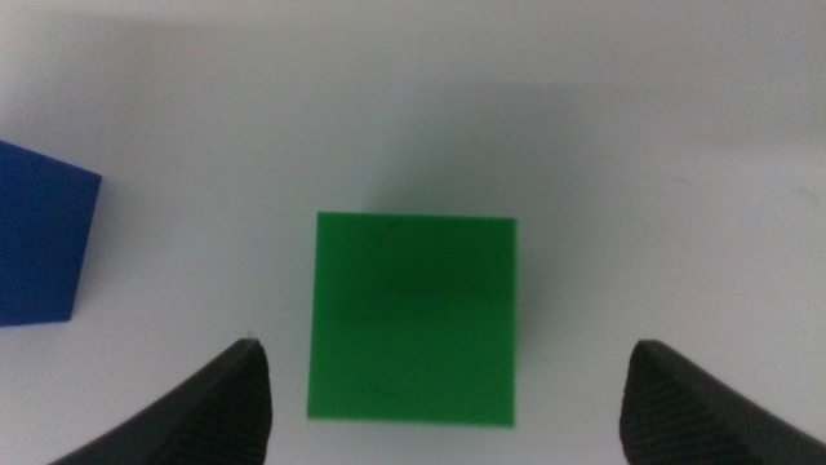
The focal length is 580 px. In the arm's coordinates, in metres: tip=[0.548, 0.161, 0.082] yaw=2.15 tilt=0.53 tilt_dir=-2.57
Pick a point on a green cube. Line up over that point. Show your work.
Green cube: at (411, 354)
Going straight down, the gripper lands at: (436, 384)
Gap right in the picture ~ -0.006 m
Gap up in the picture ~ 0.007 m
Picture right, in the arm's axes = (cos(yaw), sin(yaw)) = (cos(2.15), sin(2.15)) = (-0.547, 0.837)
Picture up, in the arm's axes = (-sin(yaw), cos(yaw)) = (-0.837, -0.547)
Move = gap right * picture right + gap up * picture up = -0.006 * (-0.547, 0.837) + 0.007 * (-0.837, -0.547) = (-0.003, -0.009) m
Target = tip + move = (0.548, 0.161) + (-0.003, -0.009) = (0.545, 0.152) m
Length of the move = sqrt((-0.003)**2 + (-0.009)**2) = 0.009 m
Lined up before moving (within 0.02 m)? 0.009 < 0.02, so yes
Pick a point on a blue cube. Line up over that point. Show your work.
Blue cube: at (47, 187)
Going straight down, the gripper lands at: (436, 384)
Gap right in the picture ~ -0.110 m
Gap up in the picture ~ 0.054 m
Picture right, in the arm's axes = (cos(yaw), sin(yaw)) = (cos(2.15), sin(2.15)) = (-0.547, 0.837)
Picture up, in the arm's axes = (-sin(yaw), cos(yaw)) = (-0.837, -0.547)
Move = gap right * picture right + gap up * picture up = -0.110 * (-0.547, 0.837) + 0.054 * (-0.837, -0.547) = (0.015, -0.122) m
Target = tip + move = (0.548, 0.161) + (0.015, -0.122) = (0.563, 0.039) m
Length of the move = sqrt(0.015**2 + (-0.122)**2) = 0.123 m
Lined up before moving (within 0.02 m)? 0.123 >= 0.02, so no
